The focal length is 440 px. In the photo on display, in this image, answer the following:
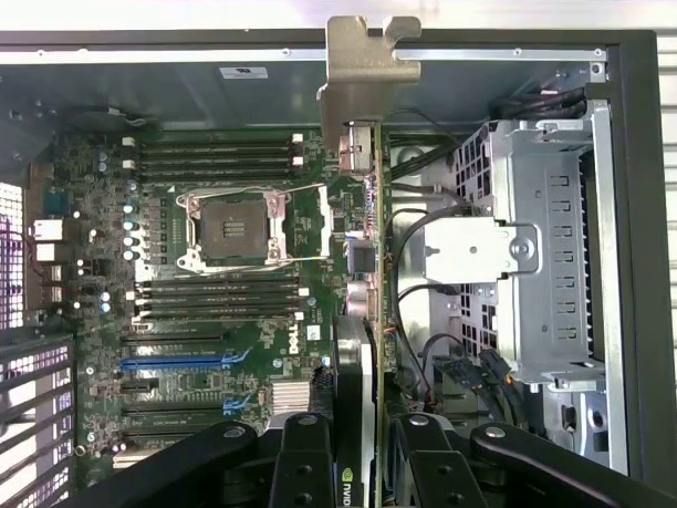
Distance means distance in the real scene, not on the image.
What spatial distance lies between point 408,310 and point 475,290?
6.8 cm

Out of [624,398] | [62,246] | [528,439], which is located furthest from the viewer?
[62,246]

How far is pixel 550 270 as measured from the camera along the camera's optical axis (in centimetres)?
32.3

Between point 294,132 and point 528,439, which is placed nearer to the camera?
point 528,439

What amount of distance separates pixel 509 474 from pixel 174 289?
13.63 inches

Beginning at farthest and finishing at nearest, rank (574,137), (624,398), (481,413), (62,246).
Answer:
1. (62,246)
2. (481,413)
3. (574,137)
4. (624,398)

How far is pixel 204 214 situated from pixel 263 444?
1.038 ft

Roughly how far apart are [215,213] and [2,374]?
19.4cm

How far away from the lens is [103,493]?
0.076 metres

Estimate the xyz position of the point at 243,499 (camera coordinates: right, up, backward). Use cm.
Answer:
(-2.1, -5.4, -9.5)

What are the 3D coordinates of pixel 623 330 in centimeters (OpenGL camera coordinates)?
(16.9, -4.5, -25.6)

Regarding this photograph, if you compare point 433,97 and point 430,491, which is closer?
point 430,491

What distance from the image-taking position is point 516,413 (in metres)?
0.311

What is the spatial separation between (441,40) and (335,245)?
0.194 m

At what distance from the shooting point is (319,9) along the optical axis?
427mm

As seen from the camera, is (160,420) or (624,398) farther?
(160,420)

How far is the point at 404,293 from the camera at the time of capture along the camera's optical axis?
1.312 ft

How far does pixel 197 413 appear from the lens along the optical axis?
38.4 cm

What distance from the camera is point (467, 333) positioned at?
391 mm

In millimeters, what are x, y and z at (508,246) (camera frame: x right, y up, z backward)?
(126, 6, -322)

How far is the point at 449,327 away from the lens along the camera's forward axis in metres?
0.413

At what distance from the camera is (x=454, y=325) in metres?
0.412

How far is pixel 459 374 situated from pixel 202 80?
10.63 inches
